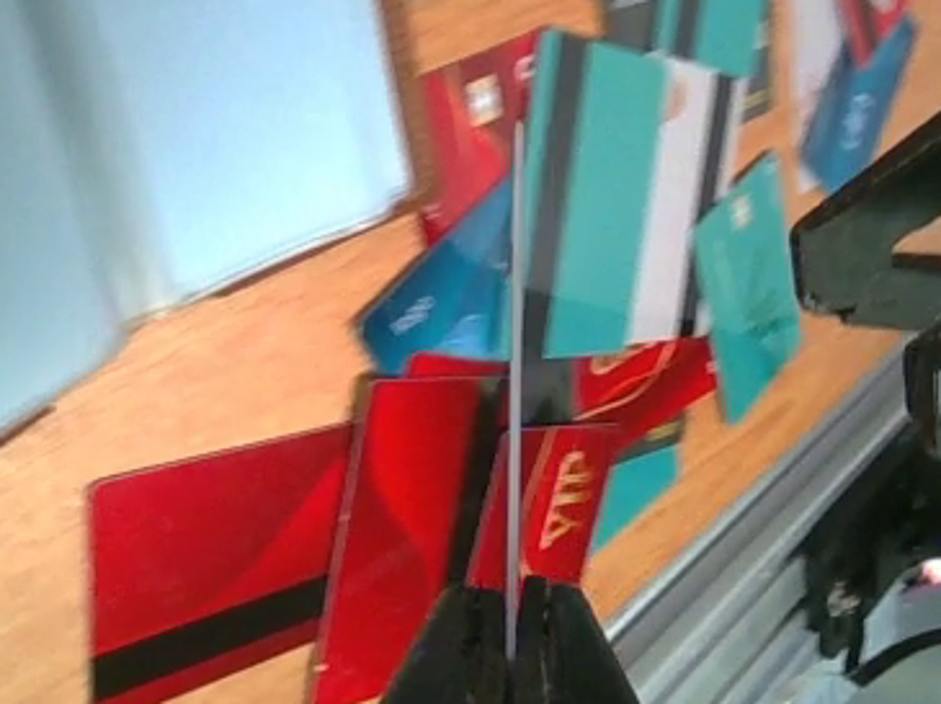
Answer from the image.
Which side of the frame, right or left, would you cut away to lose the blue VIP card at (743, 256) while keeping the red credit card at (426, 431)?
Right
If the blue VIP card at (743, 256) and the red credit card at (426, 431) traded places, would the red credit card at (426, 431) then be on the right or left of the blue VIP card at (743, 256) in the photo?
Right
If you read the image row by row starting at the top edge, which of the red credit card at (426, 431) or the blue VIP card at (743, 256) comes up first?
The blue VIP card
